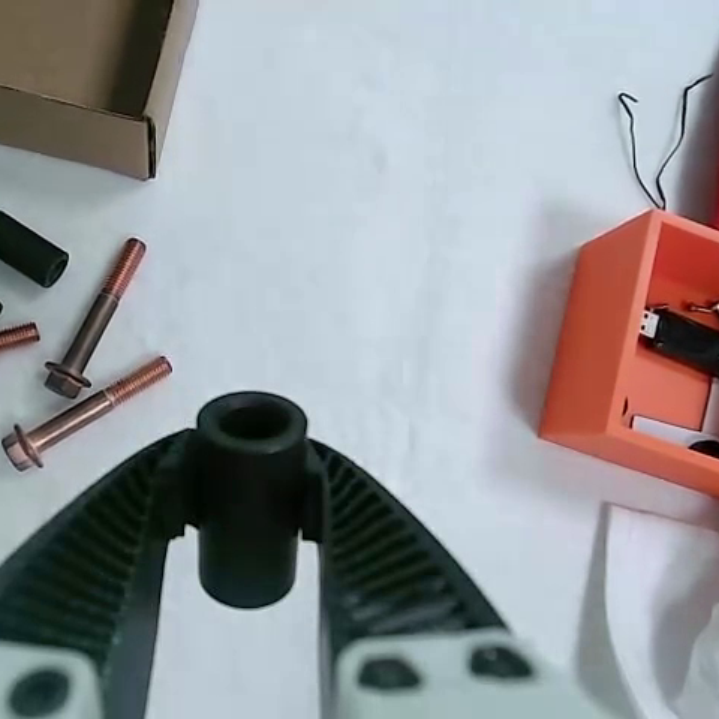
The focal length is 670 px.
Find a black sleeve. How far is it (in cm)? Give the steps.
Pixel: (250, 525)
Opposite edges: (249, 391), (263, 608)
Size in the image = √((263 - 249)² + (608 - 391)²) = 217 px
Real size ≈ 4.4 cm
Depth = focal length × real size / size in the image = 670 × 4.4 / 217 = 13.6 cm
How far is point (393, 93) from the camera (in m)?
0.332
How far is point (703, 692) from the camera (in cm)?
29.2
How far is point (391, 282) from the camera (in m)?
0.316
